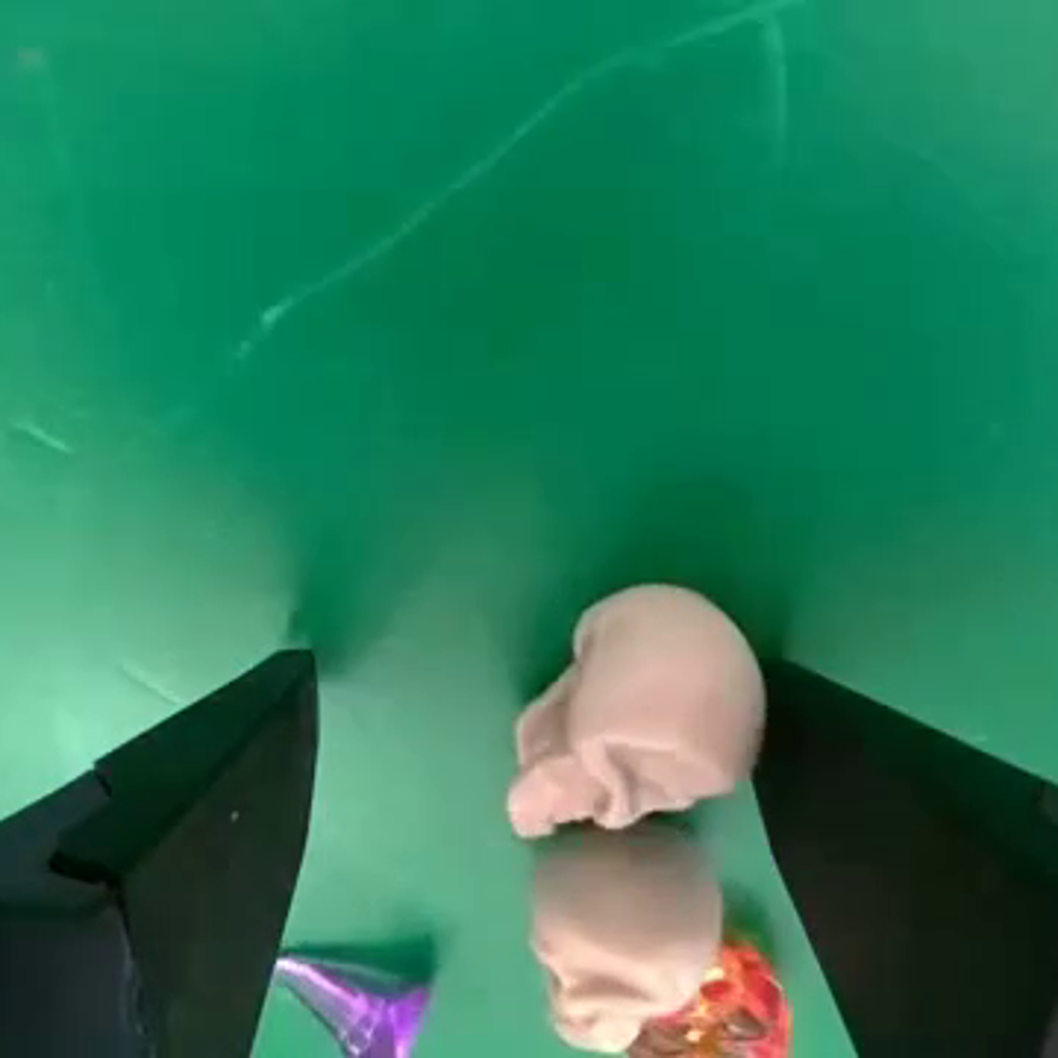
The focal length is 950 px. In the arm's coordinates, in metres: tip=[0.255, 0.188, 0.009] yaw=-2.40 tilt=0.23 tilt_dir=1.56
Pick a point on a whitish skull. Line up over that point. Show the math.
Whitish skull: pixel (648, 706)
Spot straight below the gripper: (540, 695)
Offset right in the image ~ 0.010 m
Offset up in the image ~ 0.012 m
Image right, in the arm's axes = (cos(yaw), sin(yaw)) = (cos(-2.40), sin(-2.40)) = (-0.737, -0.675)
Image up, in the arm's axes = (-sin(yaw), cos(yaw)) = (0.675, -0.737)
Move = offset right * image right + offset up * image up = 0.010 * (-0.737, -0.675) + 0.012 * (0.675, -0.737) = (0.001, -0.016) m
Target = tip + move = (0.255, 0.188) + (0.001, -0.016) = (0.256, 0.172) m
Distance to move = sqrt(0.001**2 + (-0.016)**2) = 0.016 m
Lined up before the move (within 0.02 m)? 0.016 < 0.02, so yes
